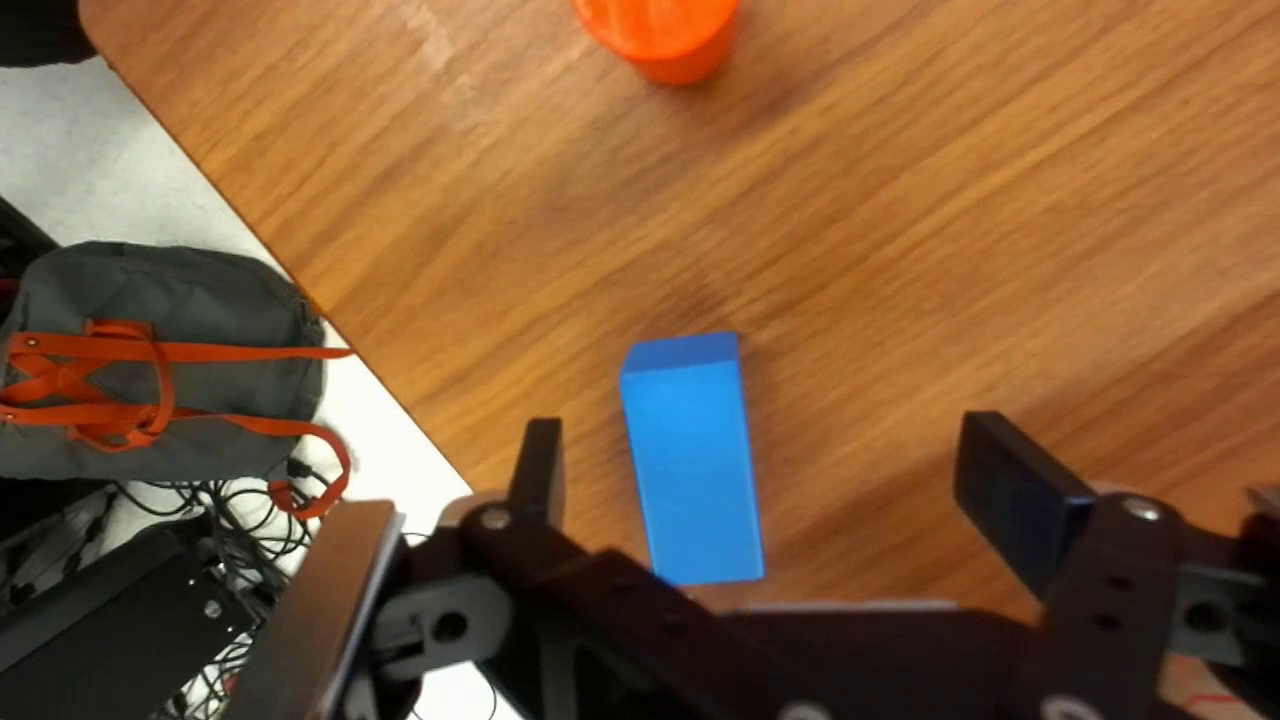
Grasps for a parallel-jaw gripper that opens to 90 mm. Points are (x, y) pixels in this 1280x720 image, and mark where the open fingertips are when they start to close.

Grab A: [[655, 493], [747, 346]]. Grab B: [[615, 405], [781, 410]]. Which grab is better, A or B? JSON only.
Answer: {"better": "B", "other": "too_narrow"}

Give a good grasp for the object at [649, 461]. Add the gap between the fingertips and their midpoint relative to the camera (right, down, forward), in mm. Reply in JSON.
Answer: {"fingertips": [[611, 445], [794, 427]], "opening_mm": 51, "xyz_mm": [17, 21, 204]}

